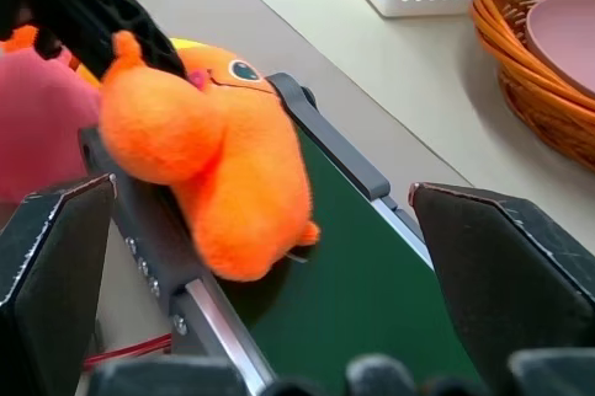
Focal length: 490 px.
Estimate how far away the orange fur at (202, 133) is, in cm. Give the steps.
True size ≈ 10.1 cm
Opposite edges: (116, 34), (298, 243)
Size in pixels = sqrt((298 - 116)^2 + (243 - 34)^2) = 277 px
Depth = focal length * true size / size in pixels = 490 * 10.1 / 277 = 17.9 cm
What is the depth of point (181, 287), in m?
0.18
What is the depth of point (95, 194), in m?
0.09
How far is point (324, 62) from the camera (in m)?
0.39
